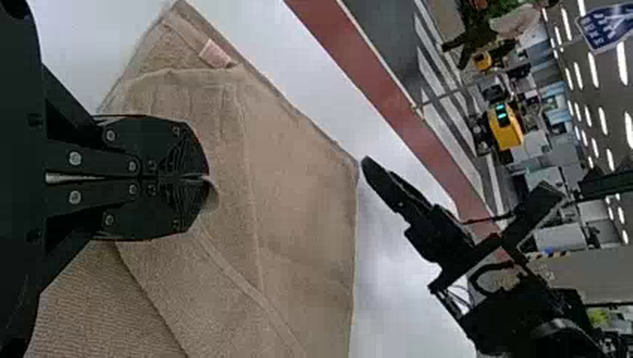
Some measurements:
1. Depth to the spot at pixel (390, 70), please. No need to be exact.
~12 ft.
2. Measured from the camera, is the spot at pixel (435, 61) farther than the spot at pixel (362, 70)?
Yes.
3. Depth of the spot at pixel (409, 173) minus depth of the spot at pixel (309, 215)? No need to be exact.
~1 ft.
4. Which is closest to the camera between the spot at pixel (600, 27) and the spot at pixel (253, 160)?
The spot at pixel (253, 160).
